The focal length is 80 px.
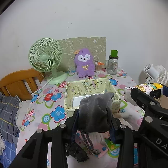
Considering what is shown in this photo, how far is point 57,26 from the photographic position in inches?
18.59

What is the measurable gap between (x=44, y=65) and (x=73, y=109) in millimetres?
329

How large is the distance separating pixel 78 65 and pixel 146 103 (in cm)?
53.7

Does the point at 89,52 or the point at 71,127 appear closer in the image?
the point at 71,127

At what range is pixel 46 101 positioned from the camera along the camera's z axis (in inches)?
16.12

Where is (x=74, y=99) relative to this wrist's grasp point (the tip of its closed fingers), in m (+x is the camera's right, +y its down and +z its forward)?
(-0.060, 0.031, 0.264)

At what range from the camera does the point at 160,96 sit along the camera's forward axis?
9.5 centimetres

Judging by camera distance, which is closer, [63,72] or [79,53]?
[79,53]

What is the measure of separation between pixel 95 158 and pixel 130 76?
32.39 inches

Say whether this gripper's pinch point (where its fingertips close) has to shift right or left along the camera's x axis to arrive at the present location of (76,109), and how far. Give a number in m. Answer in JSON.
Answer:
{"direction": "left", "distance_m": 0.024}

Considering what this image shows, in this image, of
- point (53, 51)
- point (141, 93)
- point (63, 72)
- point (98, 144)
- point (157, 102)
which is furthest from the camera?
point (63, 72)

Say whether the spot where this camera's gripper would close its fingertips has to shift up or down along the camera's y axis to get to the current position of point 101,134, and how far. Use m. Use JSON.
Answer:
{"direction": "down", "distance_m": 0.115}

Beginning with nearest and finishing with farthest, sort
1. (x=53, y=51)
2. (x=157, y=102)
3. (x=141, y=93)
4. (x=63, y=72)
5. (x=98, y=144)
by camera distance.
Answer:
(x=157, y=102), (x=141, y=93), (x=98, y=144), (x=53, y=51), (x=63, y=72)

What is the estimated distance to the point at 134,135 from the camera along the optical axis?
0.05 metres

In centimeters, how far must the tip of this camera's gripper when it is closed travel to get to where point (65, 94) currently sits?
18.5

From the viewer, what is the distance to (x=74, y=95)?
398 millimetres

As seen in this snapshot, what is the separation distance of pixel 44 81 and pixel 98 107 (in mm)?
624

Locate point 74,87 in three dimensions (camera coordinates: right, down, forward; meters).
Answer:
(-0.047, 0.018, 0.373)

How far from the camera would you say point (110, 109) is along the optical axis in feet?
0.29

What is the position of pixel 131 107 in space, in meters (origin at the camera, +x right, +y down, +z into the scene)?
(0.225, 0.111, 0.317)

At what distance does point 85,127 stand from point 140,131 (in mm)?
59

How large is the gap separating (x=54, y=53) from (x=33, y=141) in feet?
1.44

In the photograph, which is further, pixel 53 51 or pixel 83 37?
pixel 83 37

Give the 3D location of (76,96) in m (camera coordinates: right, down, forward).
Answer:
(-0.039, 0.062, 0.399)

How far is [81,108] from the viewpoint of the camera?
9.8 centimetres

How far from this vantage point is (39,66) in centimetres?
41.9

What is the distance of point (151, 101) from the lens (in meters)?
0.07
